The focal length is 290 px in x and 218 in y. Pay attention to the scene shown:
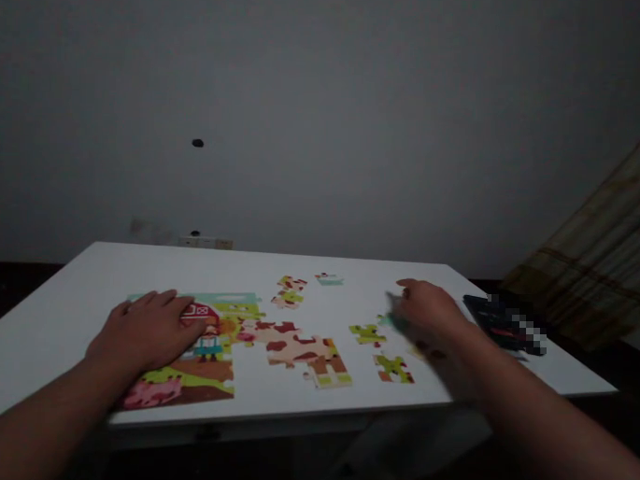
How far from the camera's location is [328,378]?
0.376 metres

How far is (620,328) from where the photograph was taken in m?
1.686

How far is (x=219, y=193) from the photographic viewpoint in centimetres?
133.7

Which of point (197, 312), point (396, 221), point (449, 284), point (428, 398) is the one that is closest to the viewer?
point (428, 398)

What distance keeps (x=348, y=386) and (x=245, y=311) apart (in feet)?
0.688

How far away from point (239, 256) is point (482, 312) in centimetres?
51.4

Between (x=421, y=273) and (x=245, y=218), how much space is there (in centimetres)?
97.5

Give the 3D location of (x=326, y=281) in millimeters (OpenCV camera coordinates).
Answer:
(12, 117, 617)

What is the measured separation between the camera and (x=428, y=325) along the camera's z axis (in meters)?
0.444

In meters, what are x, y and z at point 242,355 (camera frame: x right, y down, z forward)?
(-0.106, 0.208, 0.382)

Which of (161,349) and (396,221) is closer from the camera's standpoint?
(161,349)

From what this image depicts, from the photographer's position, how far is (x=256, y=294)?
20.41 inches

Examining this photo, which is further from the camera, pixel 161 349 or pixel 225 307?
pixel 225 307

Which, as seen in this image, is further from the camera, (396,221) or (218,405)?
(396,221)

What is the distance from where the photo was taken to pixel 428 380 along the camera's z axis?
0.410 meters

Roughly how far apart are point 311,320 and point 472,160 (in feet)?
5.281

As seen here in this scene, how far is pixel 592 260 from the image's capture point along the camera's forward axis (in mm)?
1757

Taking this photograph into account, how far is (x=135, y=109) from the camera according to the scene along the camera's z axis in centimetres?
106.4

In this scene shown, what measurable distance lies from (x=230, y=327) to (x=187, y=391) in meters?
0.124

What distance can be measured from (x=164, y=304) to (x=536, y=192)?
6.741 ft

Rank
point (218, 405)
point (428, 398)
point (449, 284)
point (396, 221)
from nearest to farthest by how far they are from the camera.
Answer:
point (218, 405) → point (428, 398) → point (449, 284) → point (396, 221)

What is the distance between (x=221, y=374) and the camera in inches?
13.63

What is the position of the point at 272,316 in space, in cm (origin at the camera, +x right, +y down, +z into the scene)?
(-8.0, 16.9, 47.0)
